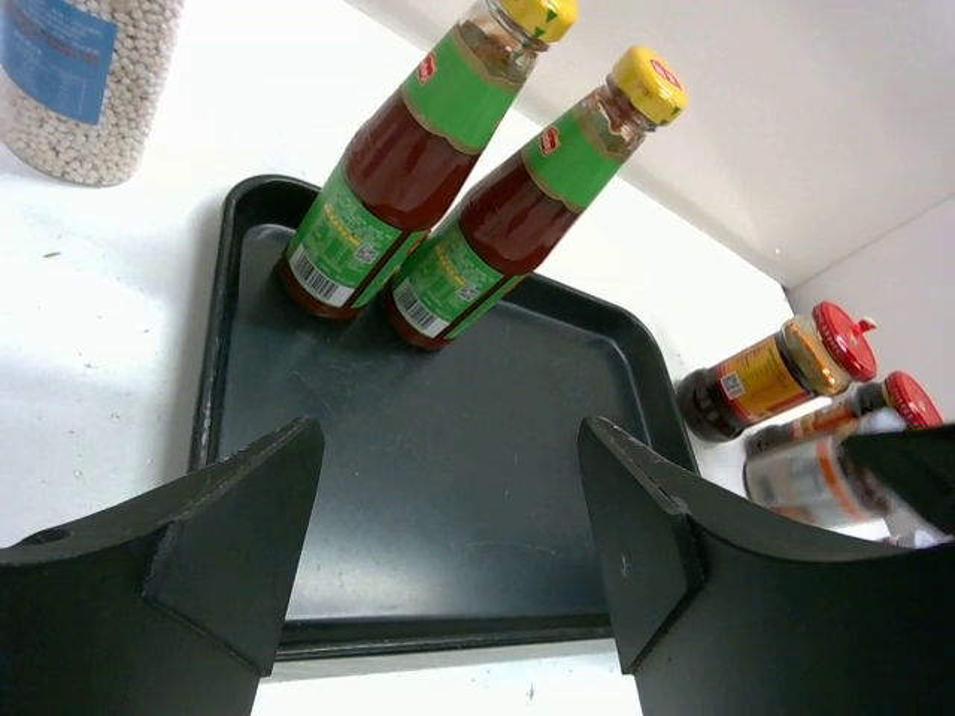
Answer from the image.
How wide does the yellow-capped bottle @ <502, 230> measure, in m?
roughly 0.043m
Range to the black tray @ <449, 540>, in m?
roughly 0.295m
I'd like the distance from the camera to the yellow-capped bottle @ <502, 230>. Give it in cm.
roughly 27.4cm
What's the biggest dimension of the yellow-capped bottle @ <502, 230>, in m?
roughly 0.186m
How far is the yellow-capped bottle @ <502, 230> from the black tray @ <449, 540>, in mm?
roughly 156mm
